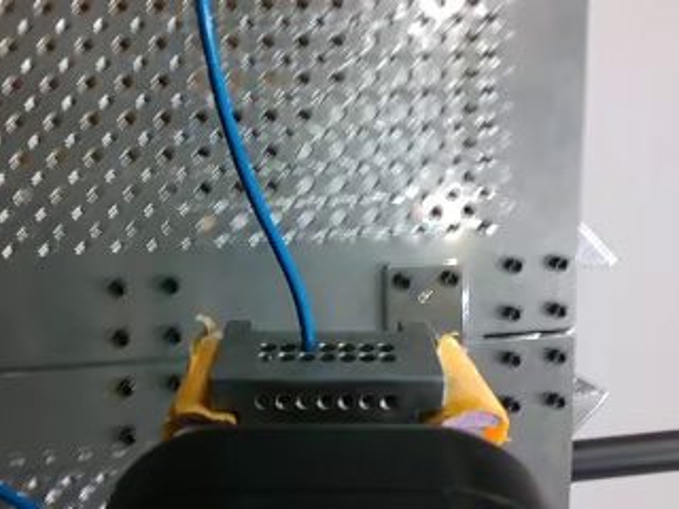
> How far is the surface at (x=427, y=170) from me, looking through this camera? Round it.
39 cm.
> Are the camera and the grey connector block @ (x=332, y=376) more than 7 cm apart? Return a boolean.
True
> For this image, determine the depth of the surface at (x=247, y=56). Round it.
36 cm.
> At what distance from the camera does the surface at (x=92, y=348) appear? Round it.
37 cm.
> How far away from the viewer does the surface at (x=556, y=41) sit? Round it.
39 cm.
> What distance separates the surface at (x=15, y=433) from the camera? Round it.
37 cm.
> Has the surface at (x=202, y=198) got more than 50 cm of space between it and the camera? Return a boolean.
False
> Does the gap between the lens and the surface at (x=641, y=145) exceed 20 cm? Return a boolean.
True
